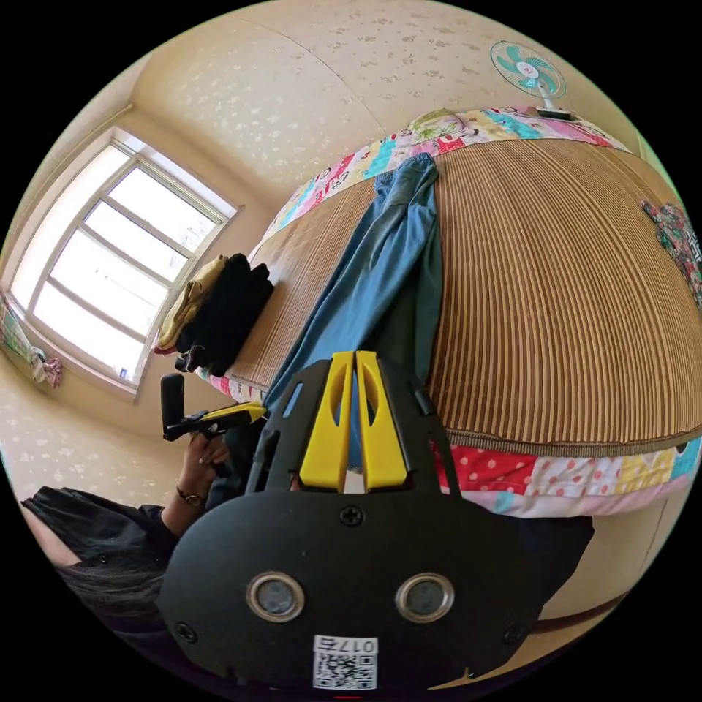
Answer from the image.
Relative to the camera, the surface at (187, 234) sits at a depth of 135.1 cm.
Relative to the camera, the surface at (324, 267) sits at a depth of 50.1 cm.
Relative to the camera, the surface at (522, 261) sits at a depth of 20.7 cm.
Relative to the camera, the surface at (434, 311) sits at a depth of 25.5 cm.
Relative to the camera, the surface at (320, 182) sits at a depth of 108.4 cm.
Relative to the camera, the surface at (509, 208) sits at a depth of 24.0 cm.
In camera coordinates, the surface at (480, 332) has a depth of 21.6 cm.
